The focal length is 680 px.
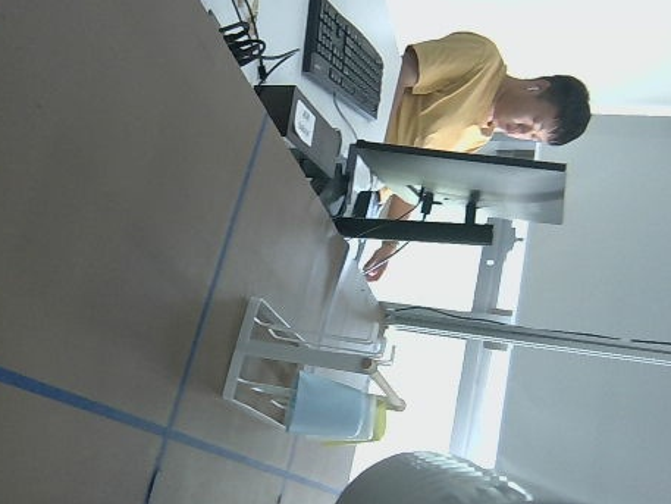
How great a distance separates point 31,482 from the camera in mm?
515

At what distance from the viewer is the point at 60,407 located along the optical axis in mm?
539

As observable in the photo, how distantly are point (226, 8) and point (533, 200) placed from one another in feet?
2.025

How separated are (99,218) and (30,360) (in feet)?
0.430

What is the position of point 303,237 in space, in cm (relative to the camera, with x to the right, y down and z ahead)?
(-4.8, -2.2, 101.1)

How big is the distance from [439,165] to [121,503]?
2.283 feet

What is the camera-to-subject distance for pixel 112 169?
574 mm

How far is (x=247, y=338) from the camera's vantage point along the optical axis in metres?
0.839

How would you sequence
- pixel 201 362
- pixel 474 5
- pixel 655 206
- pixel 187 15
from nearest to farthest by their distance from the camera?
pixel 187 15 → pixel 201 362 → pixel 474 5 → pixel 655 206

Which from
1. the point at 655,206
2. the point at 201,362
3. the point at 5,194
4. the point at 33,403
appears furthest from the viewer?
the point at 655,206

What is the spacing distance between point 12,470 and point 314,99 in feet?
3.027

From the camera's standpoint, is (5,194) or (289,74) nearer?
(5,194)

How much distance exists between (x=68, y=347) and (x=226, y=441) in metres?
0.351

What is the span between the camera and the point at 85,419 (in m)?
0.571

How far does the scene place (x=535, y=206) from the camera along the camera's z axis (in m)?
1.252

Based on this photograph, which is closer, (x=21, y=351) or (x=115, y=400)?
(x=21, y=351)

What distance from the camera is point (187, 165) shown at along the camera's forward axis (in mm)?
686

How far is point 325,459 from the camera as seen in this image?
1.242 m

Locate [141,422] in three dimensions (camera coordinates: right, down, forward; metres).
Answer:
(-0.189, 0.166, 0.653)

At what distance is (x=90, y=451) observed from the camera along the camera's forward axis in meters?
0.582

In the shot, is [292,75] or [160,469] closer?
[160,469]

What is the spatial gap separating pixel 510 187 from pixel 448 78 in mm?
1009

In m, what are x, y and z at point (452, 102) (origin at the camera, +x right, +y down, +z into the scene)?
(0.348, -0.446, 2.075)
